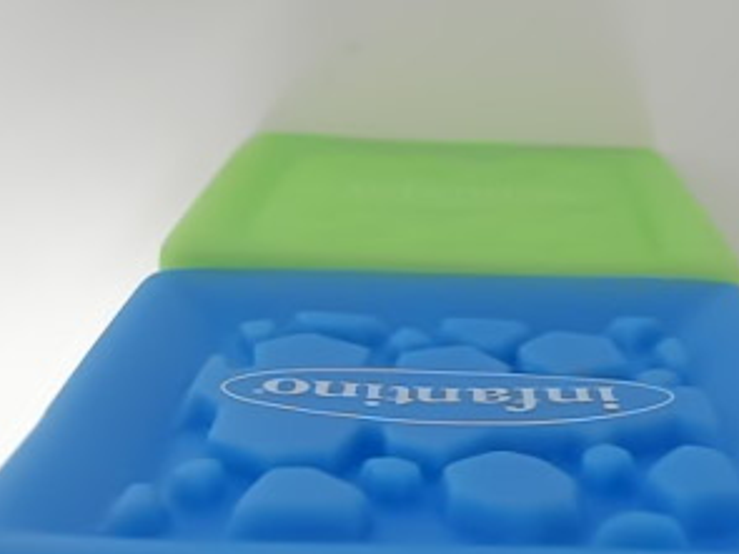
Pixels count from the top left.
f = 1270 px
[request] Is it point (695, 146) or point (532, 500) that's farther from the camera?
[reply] Point (695, 146).
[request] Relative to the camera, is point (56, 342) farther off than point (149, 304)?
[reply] Yes.
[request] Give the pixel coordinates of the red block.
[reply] No red block visible.
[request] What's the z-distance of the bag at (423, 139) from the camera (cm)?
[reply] No bag in this image.
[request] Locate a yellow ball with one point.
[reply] Yellow ball not visible.
